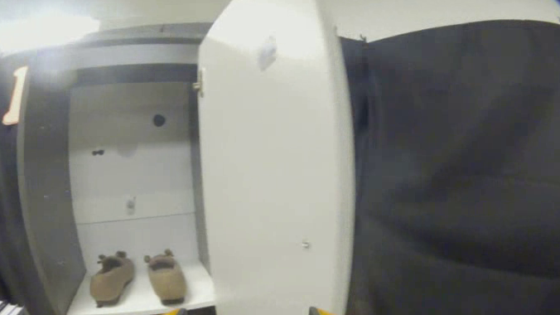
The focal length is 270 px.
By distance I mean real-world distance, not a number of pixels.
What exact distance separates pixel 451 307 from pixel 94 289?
1.145m

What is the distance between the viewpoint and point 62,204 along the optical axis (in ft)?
1.614

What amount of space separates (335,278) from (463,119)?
930 millimetres

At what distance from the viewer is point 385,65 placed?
1150 millimetres

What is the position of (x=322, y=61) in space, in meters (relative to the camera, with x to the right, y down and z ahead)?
(0.034, -0.087, 0.200)

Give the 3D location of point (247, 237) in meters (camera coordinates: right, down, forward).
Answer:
(-0.042, 0.118, 0.336)

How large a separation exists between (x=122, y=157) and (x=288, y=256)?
623 millimetres

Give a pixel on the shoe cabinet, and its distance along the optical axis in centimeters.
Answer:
(44, 196), 38.8 centimeters

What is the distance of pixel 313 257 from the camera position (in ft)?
0.692

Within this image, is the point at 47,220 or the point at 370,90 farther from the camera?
the point at 370,90

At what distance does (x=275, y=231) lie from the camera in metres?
0.269

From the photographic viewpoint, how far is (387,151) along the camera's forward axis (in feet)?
3.703

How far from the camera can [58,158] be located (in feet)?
1.630

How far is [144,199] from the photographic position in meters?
0.681

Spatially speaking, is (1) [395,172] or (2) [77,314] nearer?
(2) [77,314]

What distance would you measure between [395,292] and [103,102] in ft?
4.441

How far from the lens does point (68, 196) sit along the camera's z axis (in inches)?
21.44

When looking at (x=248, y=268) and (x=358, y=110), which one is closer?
(x=248, y=268)
